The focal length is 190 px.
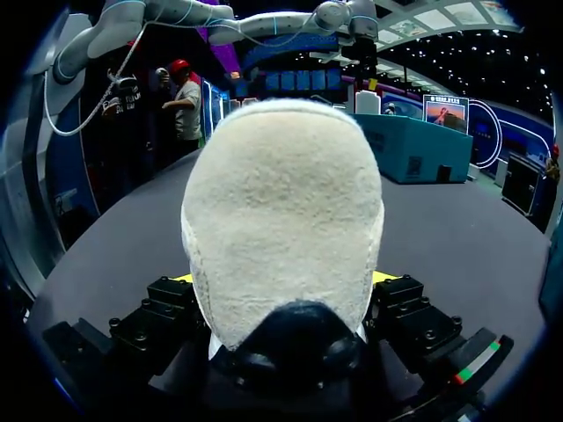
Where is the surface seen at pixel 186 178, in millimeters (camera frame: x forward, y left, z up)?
(400, 234, 58)

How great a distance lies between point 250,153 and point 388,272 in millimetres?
156

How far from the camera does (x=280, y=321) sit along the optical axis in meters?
0.047

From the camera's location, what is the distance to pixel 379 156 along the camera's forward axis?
401 mm

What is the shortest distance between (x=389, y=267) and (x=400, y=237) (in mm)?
56

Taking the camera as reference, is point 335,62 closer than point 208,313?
No

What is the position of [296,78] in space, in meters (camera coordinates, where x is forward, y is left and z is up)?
(5.274, -0.389, 4.146)

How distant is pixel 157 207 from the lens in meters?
0.260

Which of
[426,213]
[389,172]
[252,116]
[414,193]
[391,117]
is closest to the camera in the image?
[252,116]

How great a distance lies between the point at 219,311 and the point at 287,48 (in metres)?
6.734

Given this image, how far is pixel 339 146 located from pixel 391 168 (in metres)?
0.384

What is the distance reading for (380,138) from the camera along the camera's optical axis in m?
0.384

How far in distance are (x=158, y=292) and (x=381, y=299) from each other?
0.099 meters

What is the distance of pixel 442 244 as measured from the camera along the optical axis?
0.158 m

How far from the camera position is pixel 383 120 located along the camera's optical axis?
1.166 ft

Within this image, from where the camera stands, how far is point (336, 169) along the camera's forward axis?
5.1 centimetres

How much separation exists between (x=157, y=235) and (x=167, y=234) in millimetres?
16

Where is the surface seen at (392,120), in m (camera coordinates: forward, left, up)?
(0.322, -0.229, 0.175)

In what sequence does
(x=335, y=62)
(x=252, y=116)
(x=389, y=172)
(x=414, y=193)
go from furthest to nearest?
1. (x=335, y=62)
2. (x=389, y=172)
3. (x=414, y=193)
4. (x=252, y=116)

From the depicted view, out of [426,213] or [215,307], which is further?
[426,213]

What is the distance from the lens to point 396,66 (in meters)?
4.348

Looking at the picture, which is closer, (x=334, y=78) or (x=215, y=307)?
(x=215, y=307)

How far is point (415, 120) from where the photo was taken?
273mm
